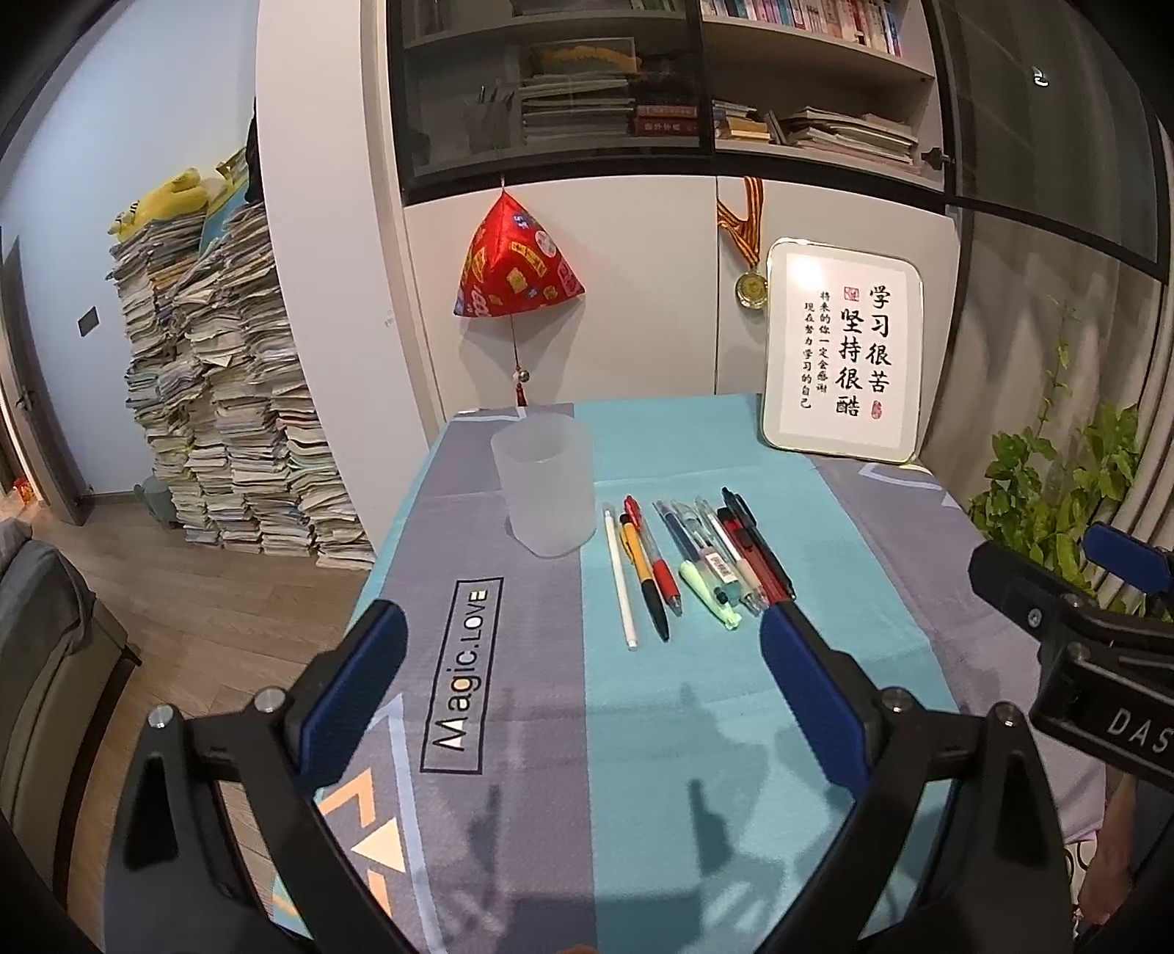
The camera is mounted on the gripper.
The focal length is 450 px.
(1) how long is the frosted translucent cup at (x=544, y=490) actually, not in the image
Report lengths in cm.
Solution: It's 11.5 centimetres long.
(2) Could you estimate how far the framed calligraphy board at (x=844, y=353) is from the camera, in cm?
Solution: Close to 43.2 centimetres.
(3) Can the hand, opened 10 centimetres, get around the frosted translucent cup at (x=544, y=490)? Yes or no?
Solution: yes
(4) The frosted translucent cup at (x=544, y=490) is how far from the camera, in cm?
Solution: Approximately 33.2 centimetres.
